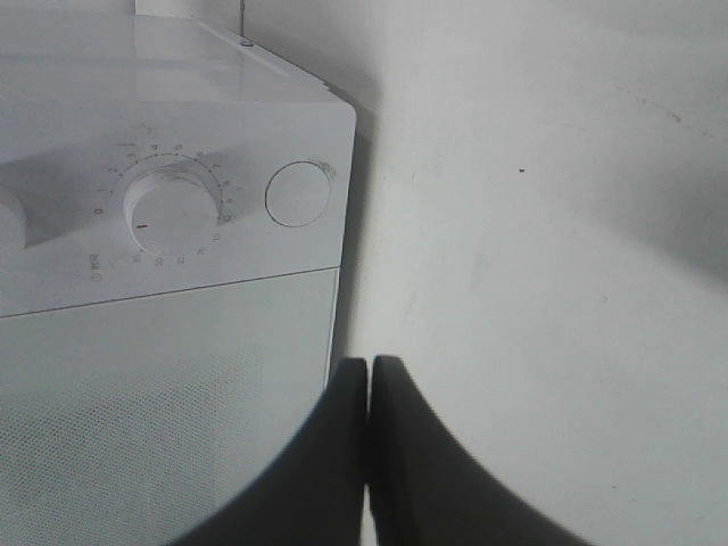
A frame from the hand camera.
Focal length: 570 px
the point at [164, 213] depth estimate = 25 cm
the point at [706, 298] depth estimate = 15 cm
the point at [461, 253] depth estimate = 24 cm
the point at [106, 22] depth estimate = 44 cm
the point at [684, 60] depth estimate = 15 cm
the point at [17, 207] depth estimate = 23 cm
